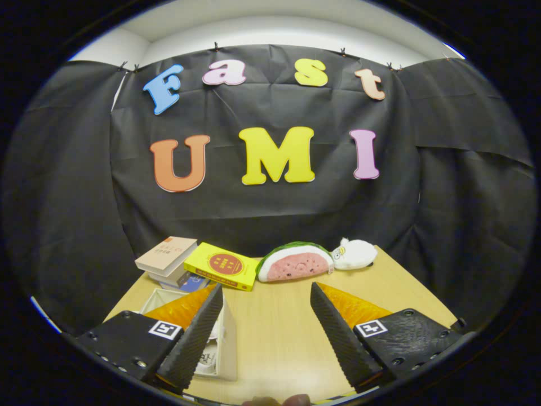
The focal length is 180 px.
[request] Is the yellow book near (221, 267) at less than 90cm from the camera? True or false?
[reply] True.
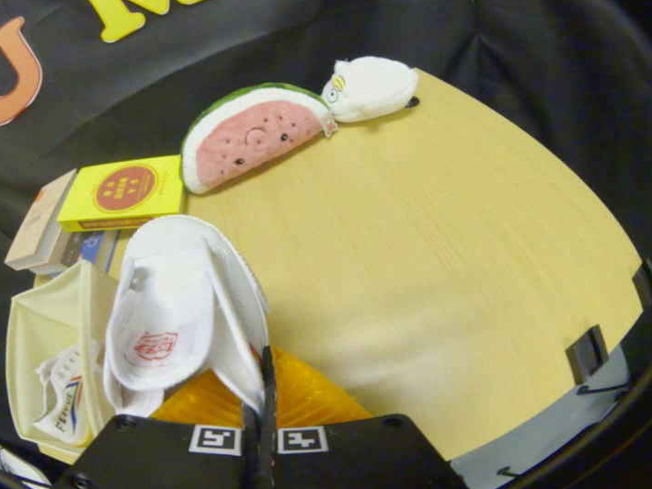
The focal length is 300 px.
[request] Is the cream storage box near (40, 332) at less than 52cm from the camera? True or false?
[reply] True.
